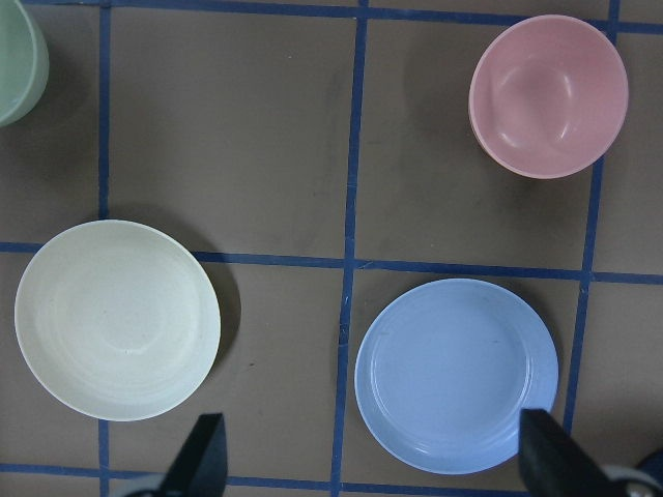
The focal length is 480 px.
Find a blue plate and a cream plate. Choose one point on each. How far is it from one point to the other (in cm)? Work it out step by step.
Blue plate: at (455, 374), depth: about 49.0 cm
Cream plate: at (118, 320), depth: about 48.3 cm
Difference in the image plane: about 34.4 cm
Depth difference = 49.0 - 48.3 = 0.7 cm
Total distance = sqrt(difference in the image plane^2 + depth difference^2) = sqrt(34.4^2 + 0.7^2) = 34.4 cm
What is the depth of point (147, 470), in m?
0.51
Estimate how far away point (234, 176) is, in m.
0.47
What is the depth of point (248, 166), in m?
0.47
